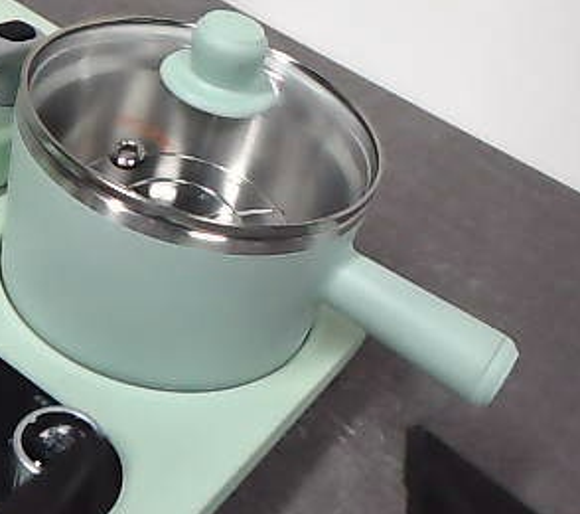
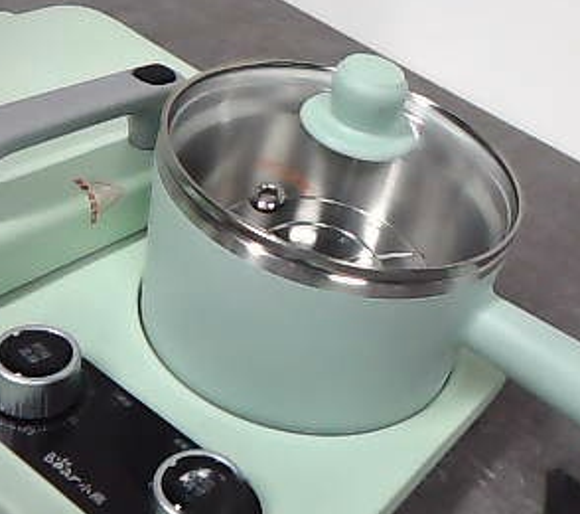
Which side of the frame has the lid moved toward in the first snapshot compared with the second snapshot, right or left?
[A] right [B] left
[B]
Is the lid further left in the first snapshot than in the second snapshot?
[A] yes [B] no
[A]
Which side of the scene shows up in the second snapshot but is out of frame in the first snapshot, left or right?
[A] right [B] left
[B]
